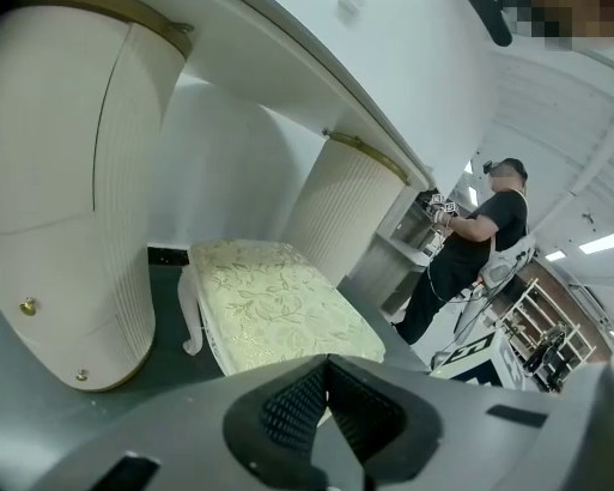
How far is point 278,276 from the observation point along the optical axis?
32.1 centimetres

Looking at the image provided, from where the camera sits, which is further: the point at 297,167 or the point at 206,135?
the point at 297,167

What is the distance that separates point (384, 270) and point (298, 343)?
1.41 metres

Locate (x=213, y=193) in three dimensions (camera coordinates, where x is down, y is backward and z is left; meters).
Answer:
(-0.242, -0.790, 0.425)

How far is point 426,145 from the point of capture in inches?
48.88

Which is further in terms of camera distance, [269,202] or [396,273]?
[396,273]

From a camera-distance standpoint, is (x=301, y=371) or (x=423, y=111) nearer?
(x=301, y=371)

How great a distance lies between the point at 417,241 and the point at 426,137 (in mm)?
1188

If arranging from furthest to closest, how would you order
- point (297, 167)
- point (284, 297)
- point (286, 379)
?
1. point (297, 167)
2. point (284, 297)
3. point (286, 379)

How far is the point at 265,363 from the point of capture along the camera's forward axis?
0.18 m

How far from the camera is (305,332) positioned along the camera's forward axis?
234 mm

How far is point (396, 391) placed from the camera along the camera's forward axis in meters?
0.05

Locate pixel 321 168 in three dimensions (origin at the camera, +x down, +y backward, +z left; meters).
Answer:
(-0.238, -0.542, -0.041)

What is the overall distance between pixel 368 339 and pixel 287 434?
0.26 metres

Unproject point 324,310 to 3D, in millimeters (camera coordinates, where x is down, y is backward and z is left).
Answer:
(110, -291, -29)

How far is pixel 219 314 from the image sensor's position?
221mm

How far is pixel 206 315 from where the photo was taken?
0.24 metres

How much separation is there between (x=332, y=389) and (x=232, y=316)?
0.571ft

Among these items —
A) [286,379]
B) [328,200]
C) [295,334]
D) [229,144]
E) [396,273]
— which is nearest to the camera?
[286,379]

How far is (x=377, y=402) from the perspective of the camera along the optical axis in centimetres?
5.3

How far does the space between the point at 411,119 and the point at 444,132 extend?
559mm

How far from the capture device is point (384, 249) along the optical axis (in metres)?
1.42

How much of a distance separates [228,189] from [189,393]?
88.2cm
